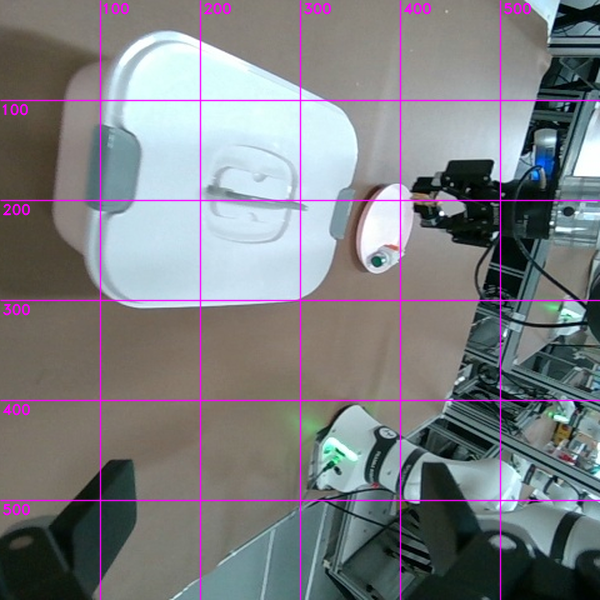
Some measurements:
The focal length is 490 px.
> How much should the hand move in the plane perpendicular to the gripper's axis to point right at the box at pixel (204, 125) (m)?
The offset is 0.082 metres to the left and 0.197 metres up.
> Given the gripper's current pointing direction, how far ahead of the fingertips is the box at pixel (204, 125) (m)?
0.282 metres or so.
